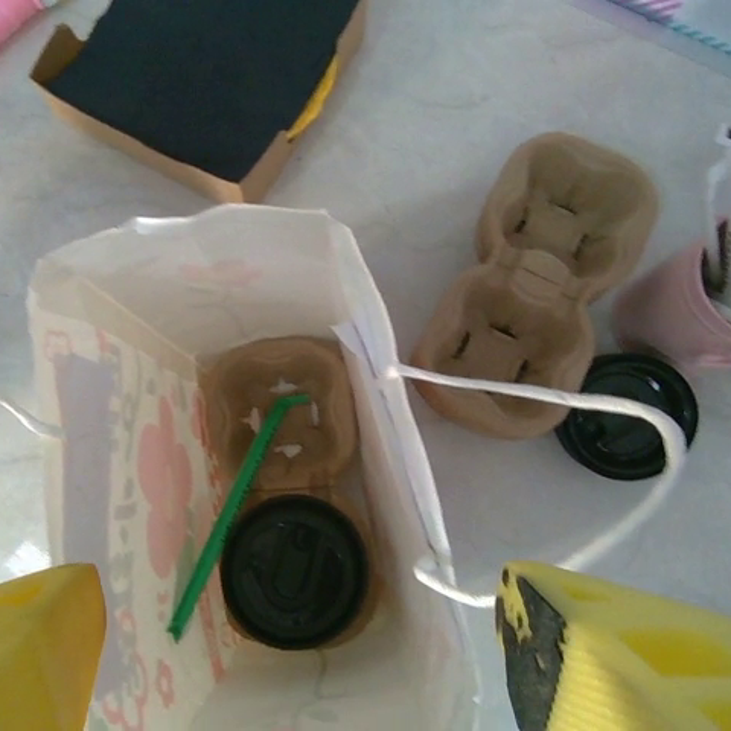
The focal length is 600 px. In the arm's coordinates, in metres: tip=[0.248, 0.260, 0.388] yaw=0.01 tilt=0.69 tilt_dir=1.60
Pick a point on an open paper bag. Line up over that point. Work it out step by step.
Open paper bag: pixel (96, 395)
Spot straight below the gripper: (304, 533)
Gap right in the picture: about -0.088 m
Gap up in the picture: about 0.062 m
Picture right, in the arm's axes = (cos(yaw), sin(yaw)) = (cos(0.01), sin(0.01)) = (1.000, 0.010)
Picture up, in the arm's axes = (-sin(yaw), cos(yaw)) = (-0.010, 1.000)
Move = gap right * picture right + gap up * picture up = -0.088 * (1.000, 0.010) + 0.062 * (-0.010, 1.000) = (-0.089, 0.061) m
Target = tip + move = (0.248, 0.260) + (-0.089, 0.061) = (0.159, 0.321) m
Length of the move = sqrt((-0.089)^2 + 0.061^2) = 0.108 m
Lined up before moving (within 0.02 m)? 0.108 >= 0.02, so no
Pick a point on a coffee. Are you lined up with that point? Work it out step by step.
Coffee: pixel (296, 568)
Spot straight below the gripper: (304, 533)
Gap right in the picture: about -0.005 m
Gap up in the picture: about -0.020 m
Picture right, in the arm's axes = (cos(yaw), sin(yaw)) = (cos(0.01), sin(0.01)) = (1.000, 0.010)
Picture up, in the arm's axes = (-sin(yaw), cos(yaw)) = (-0.010, 1.000)
Move = gap right * picture right + gap up * picture up = -0.005 * (1.000, 0.010) + (-0.020) * (-0.010, 1.000) = (-0.005, -0.020) m
Target = tip + move = (0.248, 0.260) + (-0.005, -0.020) = (0.243, 0.240) m
Length of the move = sqrt((-0.005)^2 + (-0.020)^2) = 0.021 m
Lined up (within 0.02 m)? 0.021 >= 0.02, so no
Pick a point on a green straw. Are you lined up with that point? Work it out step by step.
Green straw: pixel (230, 506)
Spot straight below the gripper: (304, 533)
Gap right in the picture: about -0.047 m
Gap up in the picture: about 0.016 m
Picture right, in the arm's axes = (cos(yaw), sin(yaw)) = (cos(0.01), sin(0.01)) = (1.000, 0.010)
Picture up, in the arm's axes = (-sin(yaw), cos(yaw)) = (-0.010, 1.000)
Move = gap right * picture right + gap up * picture up = -0.047 * (1.000, 0.010) + 0.016 * (-0.010, 1.000) = (-0.047, 0.016) m
Target = tip + move = (0.248, 0.260) + (-0.047, 0.016) = (0.201, 0.276) m
Length of the move = sqrt((-0.047)^2 + 0.016^2) = 0.050 m
Lined up (within 0.02 m)? 0.050 >= 0.02, so no
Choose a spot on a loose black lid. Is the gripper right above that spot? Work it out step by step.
Loose black lid: pixel (626, 436)
Spot straight below the gripper: (304, 533)
Gap right in the picture: about 0.236 m
Gap up in the picture: about 0.064 m
Picture right, in the arm's axes = (cos(yaw), sin(yaw)) = (cos(0.01), sin(0.01)) = (1.000, 0.010)
Picture up, in the arm's axes = (-sin(yaw), cos(yaw)) = (-0.010, 1.000)
Move = gap right * picture right + gap up * picture up = 0.236 * (1.000, 0.010) + 0.064 * (-0.010, 1.000) = (0.235, 0.066) m
Target = tip + move = (0.248, 0.260) + (0.235, 0.066) = (0.483, 0.326) m
Length of the move = sqrt(0.235^2 + 0.066^2) = 0.244 m
Lined up (within 0.02 m)? 0.244 >= 0.02, so no
